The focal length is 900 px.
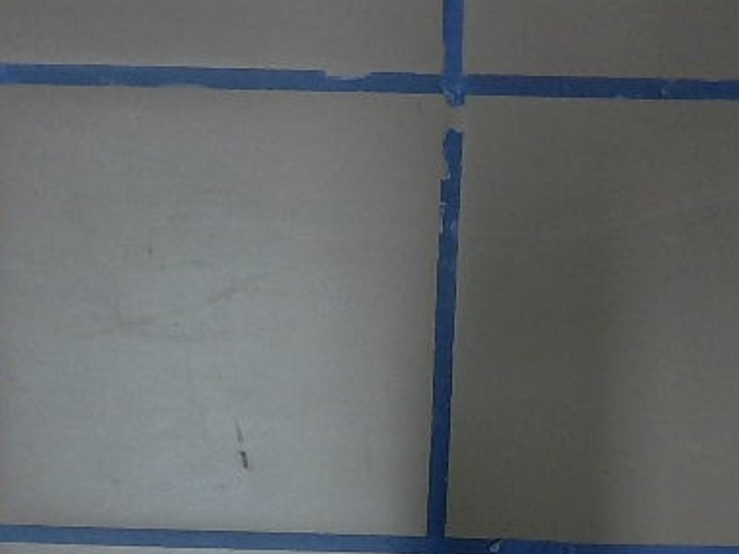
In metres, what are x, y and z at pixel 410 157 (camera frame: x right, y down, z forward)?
(0.020, -0.060, 0.457)

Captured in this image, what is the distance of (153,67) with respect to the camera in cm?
45.5

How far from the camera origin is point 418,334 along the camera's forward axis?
0.47 meters

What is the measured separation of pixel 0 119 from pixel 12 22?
1.88 inches

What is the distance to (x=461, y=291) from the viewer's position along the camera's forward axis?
0.46 meters

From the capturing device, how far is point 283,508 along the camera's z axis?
0.47 m

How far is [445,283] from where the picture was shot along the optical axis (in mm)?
462

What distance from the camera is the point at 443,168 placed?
1.502ft

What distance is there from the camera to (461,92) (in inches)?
17.89

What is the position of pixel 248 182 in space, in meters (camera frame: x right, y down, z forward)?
(-0.061, -0.047, 0.459)

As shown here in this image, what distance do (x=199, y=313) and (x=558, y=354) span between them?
0.610ft

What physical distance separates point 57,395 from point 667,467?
32.2cm

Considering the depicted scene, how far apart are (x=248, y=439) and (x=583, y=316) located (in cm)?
18.5

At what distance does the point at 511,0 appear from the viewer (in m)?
0.45

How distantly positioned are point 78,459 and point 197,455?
2.49 inches

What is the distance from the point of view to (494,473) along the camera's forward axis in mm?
470

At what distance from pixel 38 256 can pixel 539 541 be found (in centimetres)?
30.1

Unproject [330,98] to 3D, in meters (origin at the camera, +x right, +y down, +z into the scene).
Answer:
(-0.019, -0.088, 0.455)
